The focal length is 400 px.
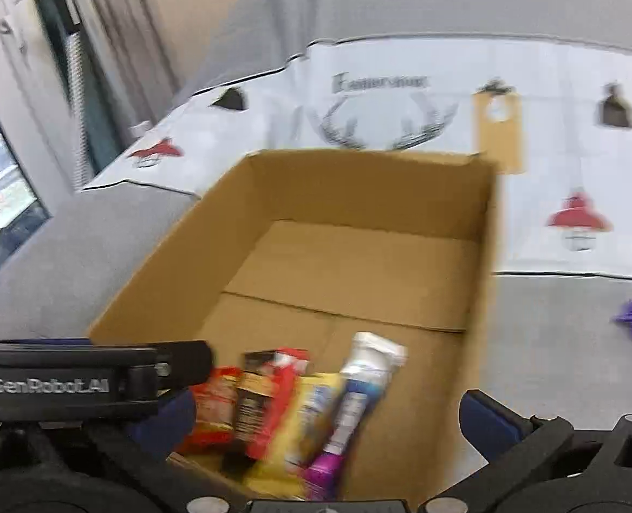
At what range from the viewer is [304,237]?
488 mm

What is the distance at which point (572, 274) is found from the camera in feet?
1.283

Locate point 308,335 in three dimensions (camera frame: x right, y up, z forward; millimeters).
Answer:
(-7, -75, 380)

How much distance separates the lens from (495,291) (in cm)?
40.4

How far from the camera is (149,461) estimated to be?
0.217 ft

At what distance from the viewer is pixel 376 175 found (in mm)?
421

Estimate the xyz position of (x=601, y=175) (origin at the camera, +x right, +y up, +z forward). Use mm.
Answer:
(351, 111, 404)

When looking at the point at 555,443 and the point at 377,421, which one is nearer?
the point at 555,443

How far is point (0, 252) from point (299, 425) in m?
2.437

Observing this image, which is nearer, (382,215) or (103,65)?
(382,215)

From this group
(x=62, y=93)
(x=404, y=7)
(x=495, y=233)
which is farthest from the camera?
(x=62, y=93)

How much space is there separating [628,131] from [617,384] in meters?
0.332

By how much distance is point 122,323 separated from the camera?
0.325m

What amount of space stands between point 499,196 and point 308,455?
255 mm

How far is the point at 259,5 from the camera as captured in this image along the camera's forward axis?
622mm

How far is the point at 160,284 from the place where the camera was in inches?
14.24

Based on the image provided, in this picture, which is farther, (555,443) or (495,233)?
(495,233)

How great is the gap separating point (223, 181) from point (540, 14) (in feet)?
1.594

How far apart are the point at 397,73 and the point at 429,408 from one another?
42.8 cm

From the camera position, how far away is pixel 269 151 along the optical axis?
0.461 m

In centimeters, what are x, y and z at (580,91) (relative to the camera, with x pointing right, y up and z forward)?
(34.1, 22.7, 41.7)

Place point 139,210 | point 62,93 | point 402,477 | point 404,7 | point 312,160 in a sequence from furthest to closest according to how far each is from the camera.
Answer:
1. point 62,93
2. point 404,7
3. point 312,160
4. point 139,210
5. point 402,477

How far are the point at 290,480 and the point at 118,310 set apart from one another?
7.96 inches
